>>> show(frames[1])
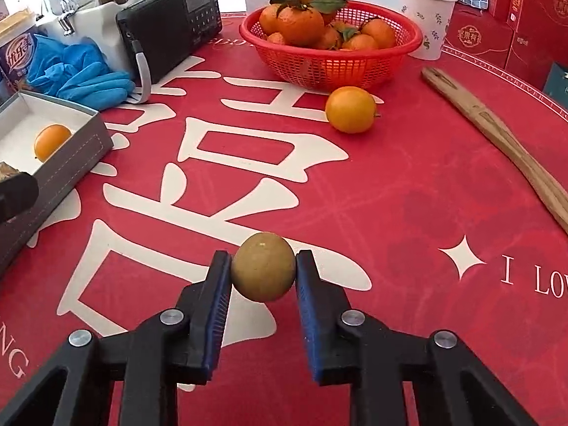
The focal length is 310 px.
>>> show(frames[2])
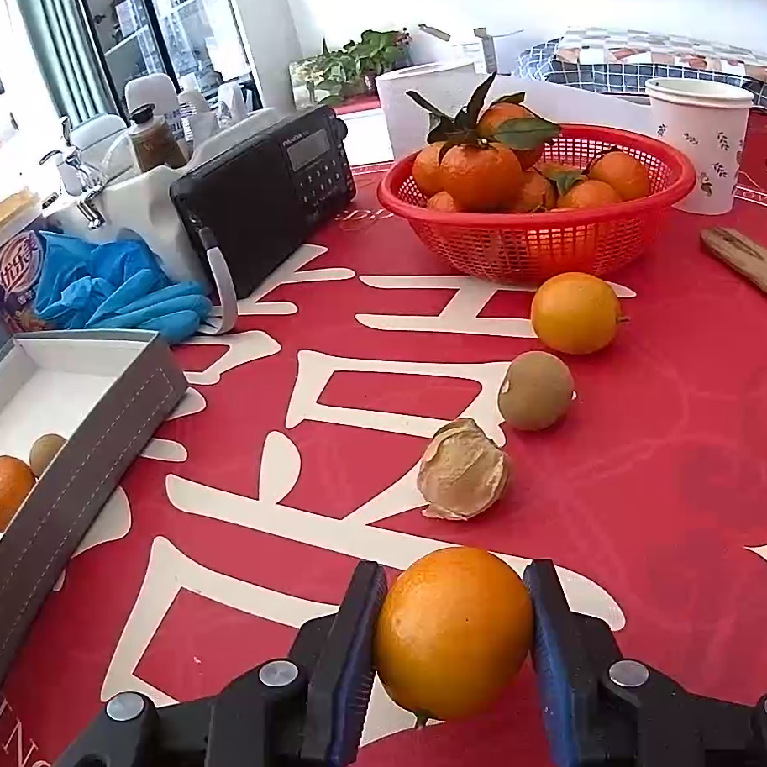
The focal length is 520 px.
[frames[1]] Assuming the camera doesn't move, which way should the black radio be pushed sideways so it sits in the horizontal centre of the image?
Right

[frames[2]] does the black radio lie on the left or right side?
Left

